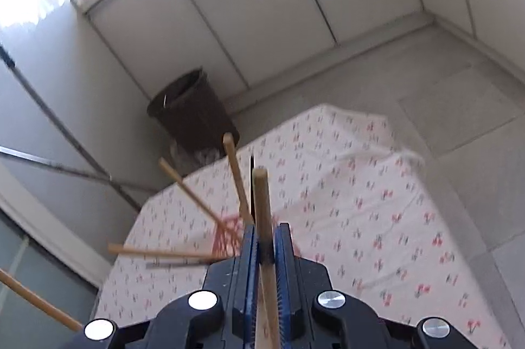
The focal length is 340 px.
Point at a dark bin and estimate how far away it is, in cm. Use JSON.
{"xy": [186, 107], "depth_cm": 108.9}
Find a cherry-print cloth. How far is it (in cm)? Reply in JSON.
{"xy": [352, 198], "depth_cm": 46.4}
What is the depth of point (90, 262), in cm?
63.1
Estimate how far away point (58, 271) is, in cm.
55.4
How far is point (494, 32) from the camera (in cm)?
72.5
